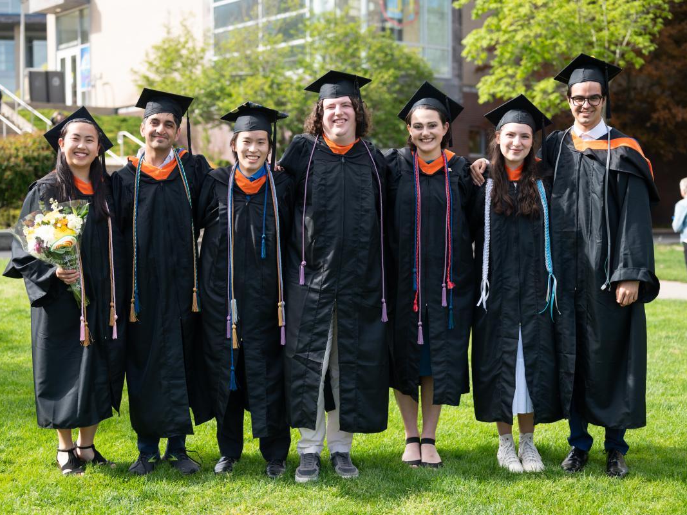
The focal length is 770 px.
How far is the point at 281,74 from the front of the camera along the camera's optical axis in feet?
56.7

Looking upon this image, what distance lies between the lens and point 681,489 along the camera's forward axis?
4.17m

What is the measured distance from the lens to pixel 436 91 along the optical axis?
4.44 metres

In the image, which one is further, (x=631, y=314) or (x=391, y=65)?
(x=391, y=65)

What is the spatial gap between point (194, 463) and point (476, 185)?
2271mm

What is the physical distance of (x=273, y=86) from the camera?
16.9 meters

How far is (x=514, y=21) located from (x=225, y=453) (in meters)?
13.3

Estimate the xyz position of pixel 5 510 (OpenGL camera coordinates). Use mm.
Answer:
(-1677, -1253, -3820)

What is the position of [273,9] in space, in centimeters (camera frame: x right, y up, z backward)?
(-164, 586, -1820)

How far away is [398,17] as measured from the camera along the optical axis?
1949 cm

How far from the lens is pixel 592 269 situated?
427 centimetres

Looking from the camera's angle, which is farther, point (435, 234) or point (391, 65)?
point (391, 65)

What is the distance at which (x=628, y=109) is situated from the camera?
23.6 m

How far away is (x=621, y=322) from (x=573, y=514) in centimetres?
110

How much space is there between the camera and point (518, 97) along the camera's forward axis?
432 cm

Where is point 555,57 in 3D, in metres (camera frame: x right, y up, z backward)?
(4.46, 4.20, -16.19)

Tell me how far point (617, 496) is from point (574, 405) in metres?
0.57

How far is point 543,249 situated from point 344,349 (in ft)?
4.08

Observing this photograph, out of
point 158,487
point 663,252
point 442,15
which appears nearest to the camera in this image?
point 158,487

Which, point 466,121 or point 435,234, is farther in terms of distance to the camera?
point 466,121

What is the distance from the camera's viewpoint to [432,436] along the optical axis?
457 cm

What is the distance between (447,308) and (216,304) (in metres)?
1.30

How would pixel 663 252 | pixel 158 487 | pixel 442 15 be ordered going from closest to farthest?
1. pixel 158 487
2. pixel 663 252
3. pixel 442 15
